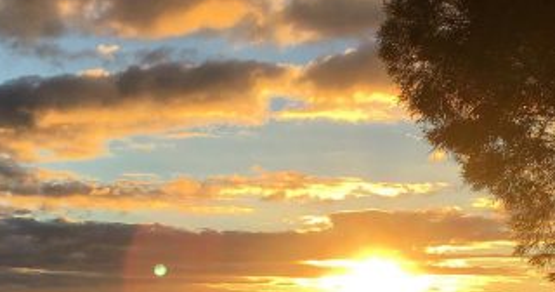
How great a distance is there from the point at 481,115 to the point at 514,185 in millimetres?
1547

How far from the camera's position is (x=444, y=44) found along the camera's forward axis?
782 inches

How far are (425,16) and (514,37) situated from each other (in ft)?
8.13

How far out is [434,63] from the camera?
2048 centimetres

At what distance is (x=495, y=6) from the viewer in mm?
18555

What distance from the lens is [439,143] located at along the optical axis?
2075 cm

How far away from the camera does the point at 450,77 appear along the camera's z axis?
20024 mm

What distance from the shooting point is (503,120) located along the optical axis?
63.4 feet

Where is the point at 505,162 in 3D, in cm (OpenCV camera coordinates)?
(438, 32, 1980)

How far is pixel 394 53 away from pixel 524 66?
11.1ft

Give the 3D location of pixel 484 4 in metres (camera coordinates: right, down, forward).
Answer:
(3.78, -2.58, 18.83)

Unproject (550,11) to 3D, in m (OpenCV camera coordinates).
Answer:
(4.74, -2.33, 17.96)

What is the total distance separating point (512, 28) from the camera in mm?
18351

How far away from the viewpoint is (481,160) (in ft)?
66.1

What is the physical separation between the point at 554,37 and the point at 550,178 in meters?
2.95

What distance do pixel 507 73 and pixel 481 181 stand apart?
2.68 metres

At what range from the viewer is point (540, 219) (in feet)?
65.5

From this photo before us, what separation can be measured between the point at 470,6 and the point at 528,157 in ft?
9.93
